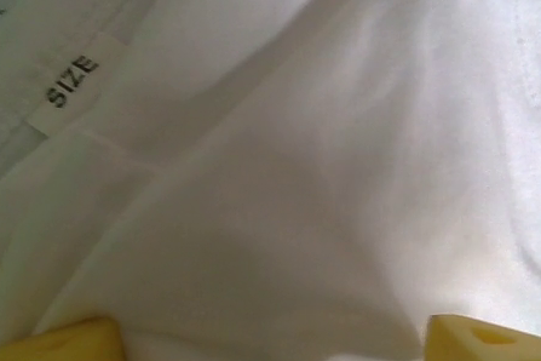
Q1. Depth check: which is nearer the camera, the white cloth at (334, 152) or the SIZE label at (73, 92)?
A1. SIZE label

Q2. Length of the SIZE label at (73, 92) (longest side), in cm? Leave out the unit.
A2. 2.5

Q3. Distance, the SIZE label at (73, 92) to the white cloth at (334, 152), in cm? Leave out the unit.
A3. 6.4

